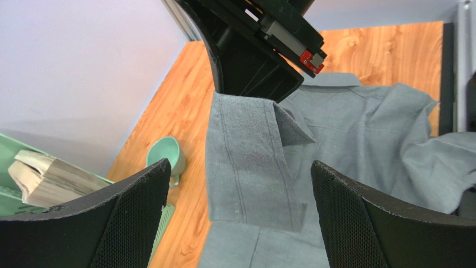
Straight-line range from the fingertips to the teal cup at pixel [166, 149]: 17.6 inches.
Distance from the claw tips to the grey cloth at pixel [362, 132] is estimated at 12.6 inches.
